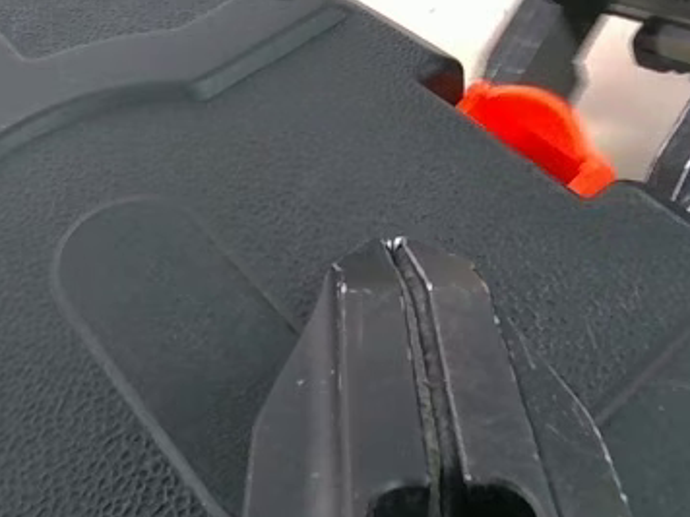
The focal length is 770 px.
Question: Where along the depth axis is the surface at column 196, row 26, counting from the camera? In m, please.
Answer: 0.131 metres

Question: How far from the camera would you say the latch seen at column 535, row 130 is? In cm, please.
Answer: 13.2 centimetres

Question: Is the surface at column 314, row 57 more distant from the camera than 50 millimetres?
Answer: Yep

